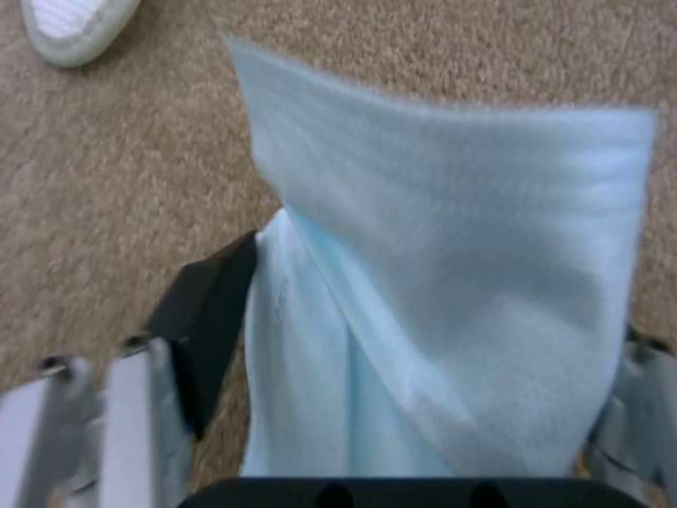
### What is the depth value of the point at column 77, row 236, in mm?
About 130 mm

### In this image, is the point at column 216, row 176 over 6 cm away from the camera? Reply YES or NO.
YES

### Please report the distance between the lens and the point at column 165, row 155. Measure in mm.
About 137 mm

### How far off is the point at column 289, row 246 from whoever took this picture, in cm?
About 12.4 cm

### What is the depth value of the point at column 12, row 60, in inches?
About 6.5 in

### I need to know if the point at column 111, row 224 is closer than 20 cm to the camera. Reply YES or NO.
YES

